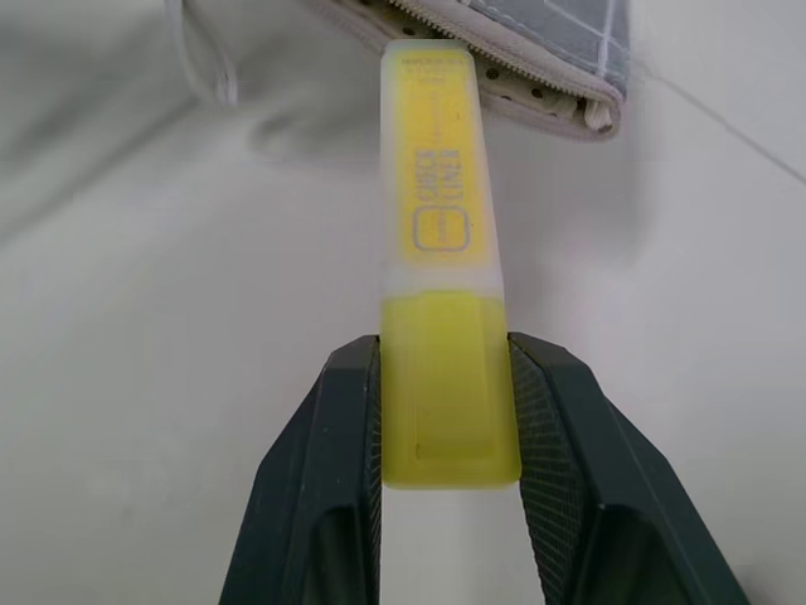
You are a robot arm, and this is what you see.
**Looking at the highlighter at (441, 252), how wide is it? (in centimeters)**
2.2 cm.

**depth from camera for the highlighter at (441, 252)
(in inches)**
3.9 in.

